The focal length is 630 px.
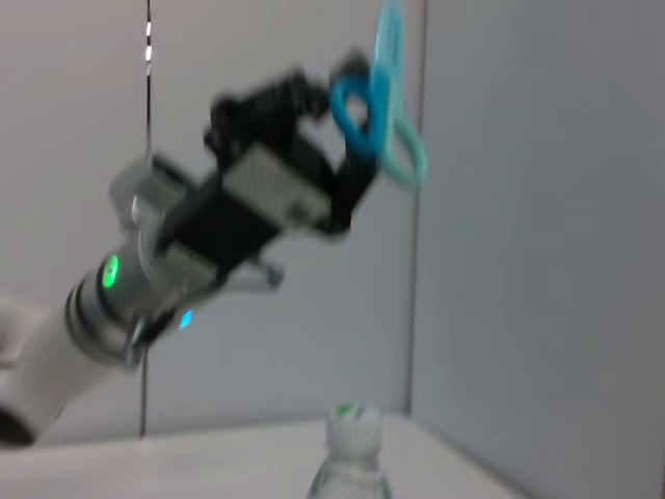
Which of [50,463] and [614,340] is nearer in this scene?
[614,340]

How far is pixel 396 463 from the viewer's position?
736 mm

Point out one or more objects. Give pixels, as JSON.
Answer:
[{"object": "blue scissors", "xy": [382, 109]}]

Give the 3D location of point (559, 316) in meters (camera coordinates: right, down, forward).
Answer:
(0.218, 0.065, 0.628)

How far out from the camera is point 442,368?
32.39 inches

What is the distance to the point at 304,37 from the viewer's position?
0.812 meters

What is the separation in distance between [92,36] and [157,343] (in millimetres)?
372

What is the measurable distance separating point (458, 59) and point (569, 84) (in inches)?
8.20

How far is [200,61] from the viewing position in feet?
2.535

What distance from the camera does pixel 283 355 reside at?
0.851 metres

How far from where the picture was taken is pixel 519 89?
697 millimetres

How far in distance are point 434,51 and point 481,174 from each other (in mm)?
210

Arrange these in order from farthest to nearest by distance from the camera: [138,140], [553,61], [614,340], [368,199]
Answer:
[368,199] > [138,140] > [553,61] > [614,340]

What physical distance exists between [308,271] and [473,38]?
0.360 metres

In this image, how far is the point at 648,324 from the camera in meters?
0.533

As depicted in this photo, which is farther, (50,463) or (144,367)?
(144,367)

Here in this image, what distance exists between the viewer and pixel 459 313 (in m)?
0.786

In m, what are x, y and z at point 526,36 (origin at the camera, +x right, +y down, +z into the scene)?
(0.201, -0.230, 0.682)
